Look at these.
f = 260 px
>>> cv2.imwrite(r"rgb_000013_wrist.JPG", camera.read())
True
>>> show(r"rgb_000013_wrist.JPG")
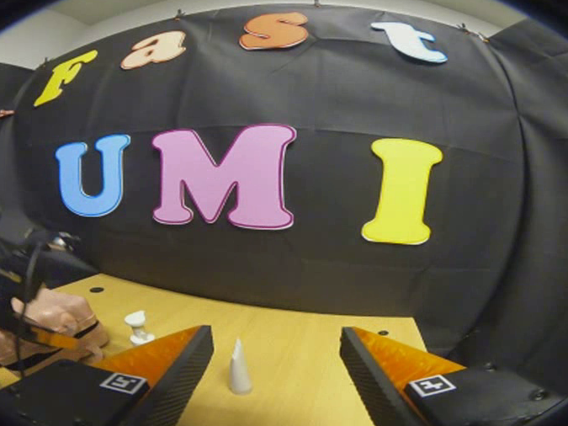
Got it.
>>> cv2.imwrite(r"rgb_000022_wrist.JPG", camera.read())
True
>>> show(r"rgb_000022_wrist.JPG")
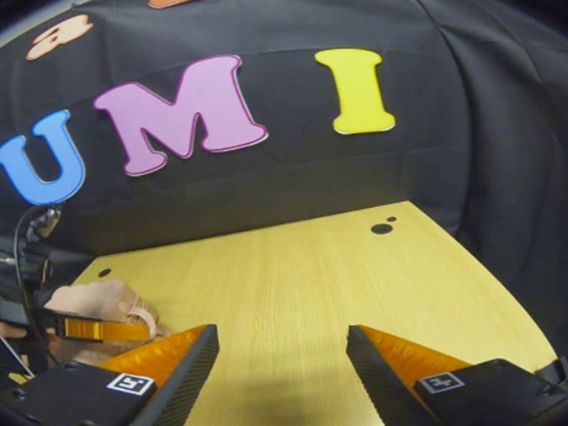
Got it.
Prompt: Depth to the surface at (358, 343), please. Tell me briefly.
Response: Around 12.1cm.

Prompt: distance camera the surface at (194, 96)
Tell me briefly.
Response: About 48.3cm from the camera.

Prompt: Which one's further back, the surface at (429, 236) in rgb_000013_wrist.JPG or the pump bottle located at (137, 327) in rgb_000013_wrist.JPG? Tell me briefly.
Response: the surface at (429, 236) in rgb_000013_wrist.JPG

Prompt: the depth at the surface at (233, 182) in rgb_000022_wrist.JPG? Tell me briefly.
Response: Roughly 63.2cm.

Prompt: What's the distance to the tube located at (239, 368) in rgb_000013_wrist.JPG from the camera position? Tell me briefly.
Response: Around 32.3cm.

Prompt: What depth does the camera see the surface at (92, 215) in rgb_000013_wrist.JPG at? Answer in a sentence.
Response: Its depth is about 64.6cm.

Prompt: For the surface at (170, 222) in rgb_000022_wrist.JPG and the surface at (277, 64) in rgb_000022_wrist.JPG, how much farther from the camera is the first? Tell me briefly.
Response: Around 20.8cm deeper.

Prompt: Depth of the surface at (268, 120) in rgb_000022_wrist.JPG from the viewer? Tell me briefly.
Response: Approximately 54.8cm.

